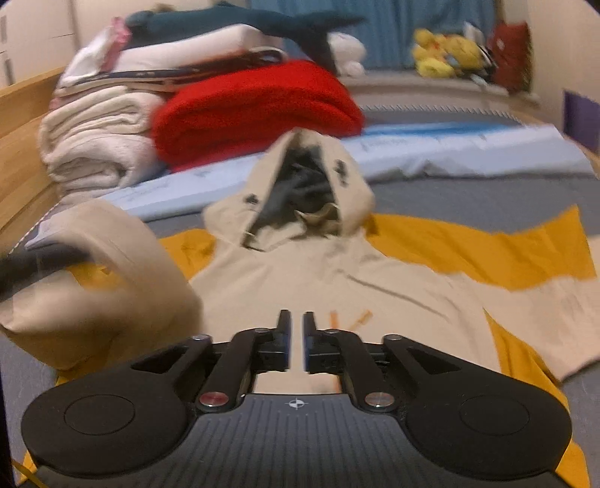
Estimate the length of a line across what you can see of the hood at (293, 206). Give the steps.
Actual size ≈ 20.3 cm
Edge pixels: (251, 248), (349, 154)
Size in pixels = √((349 − 251)² + (248 − 154)²) = 136 px
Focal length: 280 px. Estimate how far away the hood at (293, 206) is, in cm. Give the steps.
Distance = focal length × actual size / size in pixels = 280 × 20.3 / 136 = 41.8 cm
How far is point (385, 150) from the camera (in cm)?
60.0
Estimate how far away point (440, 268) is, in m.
0.332
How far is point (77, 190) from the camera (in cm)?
78.4
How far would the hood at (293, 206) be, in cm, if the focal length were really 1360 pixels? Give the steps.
Distance = focal length × actual size / size in pixels = 1360 × 20.3 / 136 = 203.0 cm
